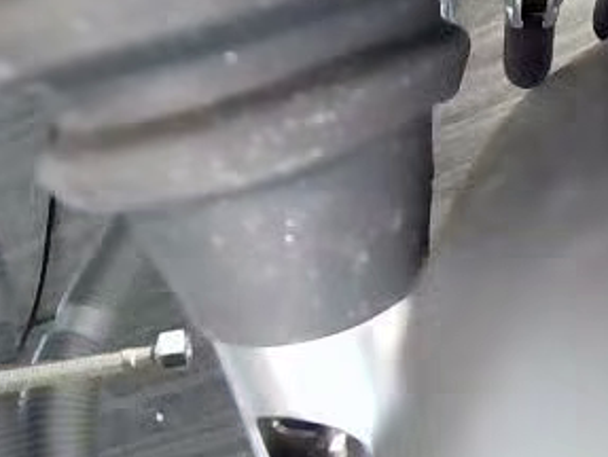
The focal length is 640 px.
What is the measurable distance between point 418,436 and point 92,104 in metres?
0.05

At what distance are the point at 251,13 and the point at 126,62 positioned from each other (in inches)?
0.44

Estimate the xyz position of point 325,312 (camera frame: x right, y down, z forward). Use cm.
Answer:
(0.2, 0.9, 7.2)

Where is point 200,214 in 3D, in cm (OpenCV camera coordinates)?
(-1.0, -0.1, 6.5)

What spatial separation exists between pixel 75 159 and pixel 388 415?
0.04 meters

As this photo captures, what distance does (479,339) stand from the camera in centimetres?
6.8

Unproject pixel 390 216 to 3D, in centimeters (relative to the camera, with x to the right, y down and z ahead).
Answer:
(0.9, -0.1, 6.8)

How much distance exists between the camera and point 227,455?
80.6 centimetres

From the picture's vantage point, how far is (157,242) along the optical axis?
0.07 metres

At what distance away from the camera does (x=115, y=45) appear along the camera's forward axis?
0.180 ft

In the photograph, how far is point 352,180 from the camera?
0.06 m

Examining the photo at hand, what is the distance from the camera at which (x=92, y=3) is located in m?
0.06

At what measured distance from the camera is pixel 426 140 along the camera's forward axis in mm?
70

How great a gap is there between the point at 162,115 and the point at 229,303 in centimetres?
2.6

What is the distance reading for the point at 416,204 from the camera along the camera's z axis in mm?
71

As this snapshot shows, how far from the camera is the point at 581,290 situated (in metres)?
0.07
